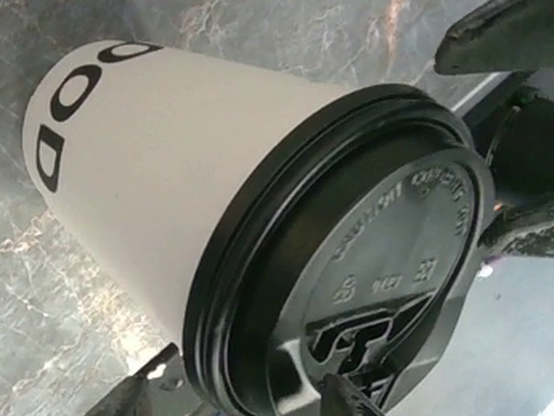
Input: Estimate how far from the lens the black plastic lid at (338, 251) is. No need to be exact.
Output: ~14 centimetres
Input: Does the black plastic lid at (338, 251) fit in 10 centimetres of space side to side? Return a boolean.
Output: true
